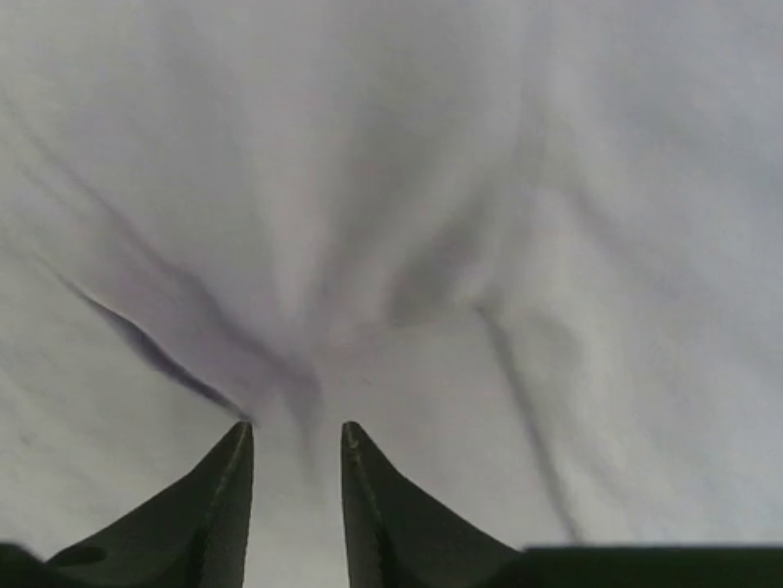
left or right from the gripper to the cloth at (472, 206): Right
